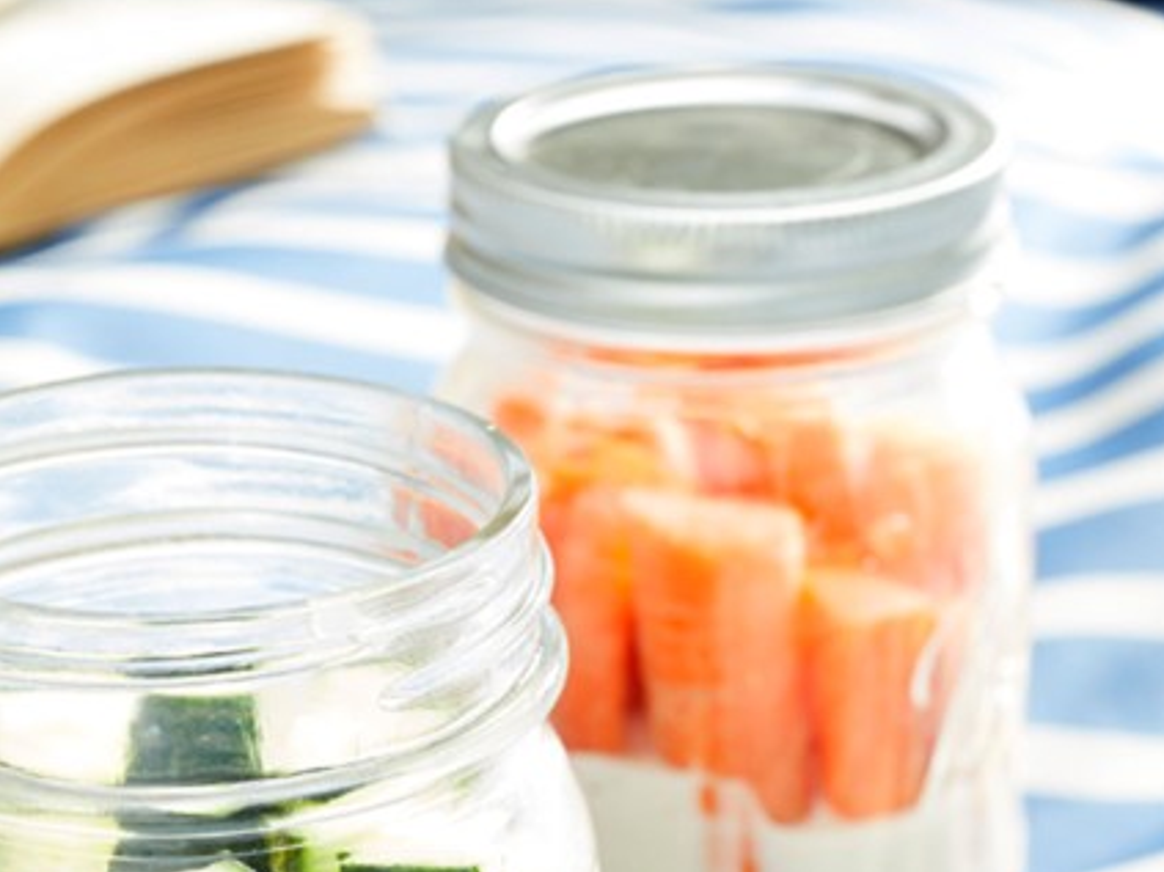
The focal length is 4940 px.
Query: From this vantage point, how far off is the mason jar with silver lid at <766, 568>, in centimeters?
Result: It's roughly 58.1 cm from the lens.
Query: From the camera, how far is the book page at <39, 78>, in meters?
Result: The camera is 0.881 m from the book page at <39, 78>.
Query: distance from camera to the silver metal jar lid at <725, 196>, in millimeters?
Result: Roughly 580 mm.
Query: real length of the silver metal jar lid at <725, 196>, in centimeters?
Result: It's 6.5 cm long.
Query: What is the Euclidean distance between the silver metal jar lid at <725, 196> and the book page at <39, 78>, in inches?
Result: roughly 12.8 in
